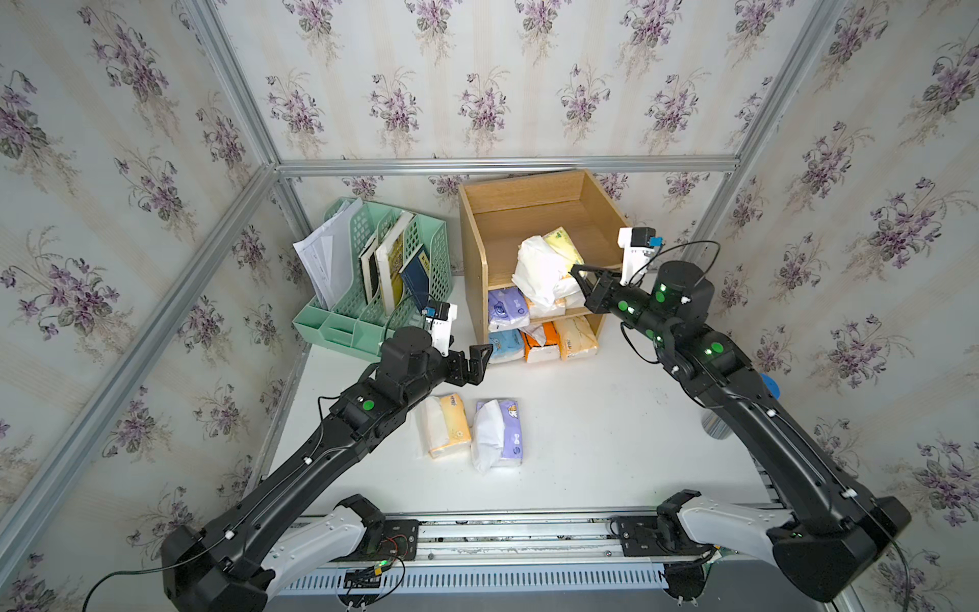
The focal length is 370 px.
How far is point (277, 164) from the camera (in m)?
0.939
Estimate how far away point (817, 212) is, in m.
0.785
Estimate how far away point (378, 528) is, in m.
0.660
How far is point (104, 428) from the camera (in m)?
0.515
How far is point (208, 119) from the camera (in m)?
0.755
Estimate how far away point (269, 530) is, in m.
0.409
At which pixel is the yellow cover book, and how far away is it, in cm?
(390, 254), 91.8 cm
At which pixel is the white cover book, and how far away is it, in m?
(369, 258), 0.974 m
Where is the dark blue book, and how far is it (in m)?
(416, 273), 1.030 m
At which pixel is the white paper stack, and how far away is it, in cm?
(327, 254), 93.1 cm
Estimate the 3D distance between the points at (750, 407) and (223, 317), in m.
0.965
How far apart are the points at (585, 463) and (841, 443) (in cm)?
49.3
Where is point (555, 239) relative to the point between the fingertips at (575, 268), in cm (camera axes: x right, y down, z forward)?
-3.1, -5.6, 3.2
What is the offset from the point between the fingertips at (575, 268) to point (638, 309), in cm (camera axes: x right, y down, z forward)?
7.3, 7.4, -10.1
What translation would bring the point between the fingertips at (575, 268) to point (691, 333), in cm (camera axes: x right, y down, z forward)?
12.2, 10.6, -15.8
